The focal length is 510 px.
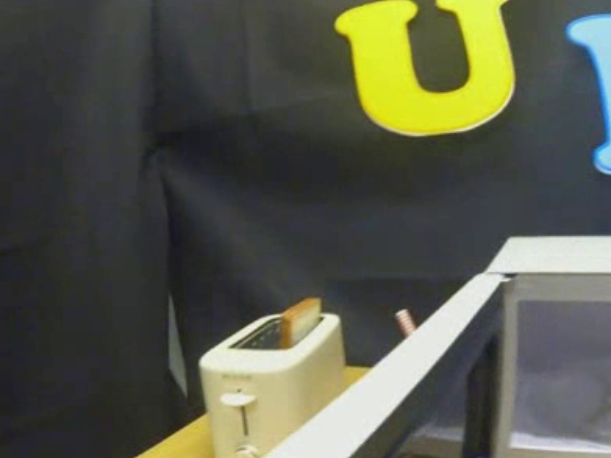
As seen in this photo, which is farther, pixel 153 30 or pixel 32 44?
pixel 153 30

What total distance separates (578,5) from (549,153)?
314 mm

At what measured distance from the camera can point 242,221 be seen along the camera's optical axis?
1.048m

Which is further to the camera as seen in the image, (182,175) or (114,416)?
(182,175)

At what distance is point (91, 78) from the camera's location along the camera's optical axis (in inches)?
38.02

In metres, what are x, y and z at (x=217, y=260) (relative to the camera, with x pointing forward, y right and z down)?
(1.074, -0.185, 0.073)

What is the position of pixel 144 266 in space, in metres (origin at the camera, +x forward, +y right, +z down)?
(1.045, -0.340, 0.084)

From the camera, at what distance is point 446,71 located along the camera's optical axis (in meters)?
0.831

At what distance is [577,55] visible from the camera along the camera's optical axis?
709 mm

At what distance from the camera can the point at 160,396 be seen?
1.026 metres

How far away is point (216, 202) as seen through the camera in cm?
107.3

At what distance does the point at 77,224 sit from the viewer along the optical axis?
91.3cm

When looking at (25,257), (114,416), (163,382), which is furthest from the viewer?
(163,382)

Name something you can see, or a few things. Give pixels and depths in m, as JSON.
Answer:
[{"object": "toaster", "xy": [271, 386], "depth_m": 0.504}]

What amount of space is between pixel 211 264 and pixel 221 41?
57.3 cm

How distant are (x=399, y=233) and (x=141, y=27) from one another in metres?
0.813

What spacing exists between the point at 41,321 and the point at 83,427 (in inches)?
10.07

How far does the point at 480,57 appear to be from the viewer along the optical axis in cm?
79.7
